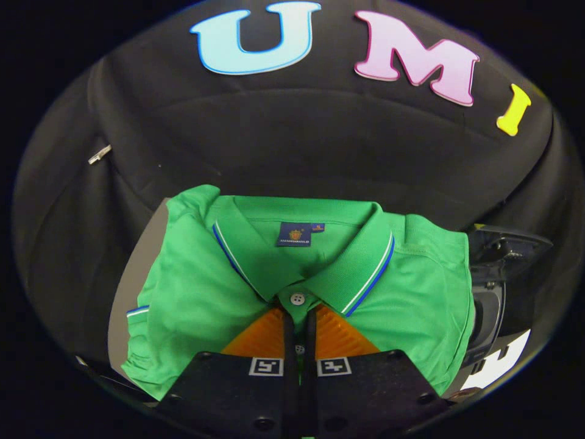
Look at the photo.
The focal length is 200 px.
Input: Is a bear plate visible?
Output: no
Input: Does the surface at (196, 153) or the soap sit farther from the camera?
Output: I can't find the soap in this picture.
